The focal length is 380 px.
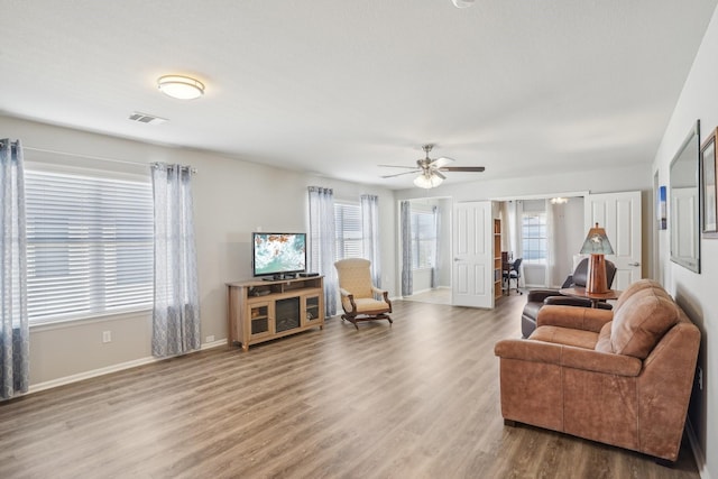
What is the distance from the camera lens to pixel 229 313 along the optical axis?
5.07 metres

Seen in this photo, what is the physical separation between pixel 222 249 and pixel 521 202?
26.1 feet

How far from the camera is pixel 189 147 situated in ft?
15.3

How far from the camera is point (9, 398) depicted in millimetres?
3359

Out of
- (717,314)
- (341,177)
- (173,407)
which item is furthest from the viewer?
(341,177)

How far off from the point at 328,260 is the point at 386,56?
4462mm

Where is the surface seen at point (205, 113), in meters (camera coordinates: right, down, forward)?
(-1.37, -1.12, 3.41)

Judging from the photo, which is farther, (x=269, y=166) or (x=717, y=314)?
(x=269, y=166)

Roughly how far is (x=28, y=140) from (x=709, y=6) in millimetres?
5112

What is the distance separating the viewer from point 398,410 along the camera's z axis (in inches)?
119

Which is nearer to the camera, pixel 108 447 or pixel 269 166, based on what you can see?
pixel 108 447

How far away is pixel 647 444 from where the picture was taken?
226 cm

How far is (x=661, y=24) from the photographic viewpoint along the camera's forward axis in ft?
6.67

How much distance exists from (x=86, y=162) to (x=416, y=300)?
6.33 meters

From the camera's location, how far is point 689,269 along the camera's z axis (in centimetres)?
248

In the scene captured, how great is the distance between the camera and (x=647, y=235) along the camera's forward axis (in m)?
5.77

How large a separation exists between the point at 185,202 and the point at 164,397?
7.44 feet

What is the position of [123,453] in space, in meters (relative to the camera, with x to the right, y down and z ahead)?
(-1.53, 1.39, 2.48)

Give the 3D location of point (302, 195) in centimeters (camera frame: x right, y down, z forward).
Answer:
(-93, -72, 628)

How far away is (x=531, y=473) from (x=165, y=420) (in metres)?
2.59

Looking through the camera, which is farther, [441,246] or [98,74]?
[441,246]

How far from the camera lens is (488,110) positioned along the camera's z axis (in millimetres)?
3365

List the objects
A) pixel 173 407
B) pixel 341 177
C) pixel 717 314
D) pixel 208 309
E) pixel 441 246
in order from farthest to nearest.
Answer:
pixel 441 246
pixel 341 177
pixel 208 309
pixel 173 407
pixel 717 314
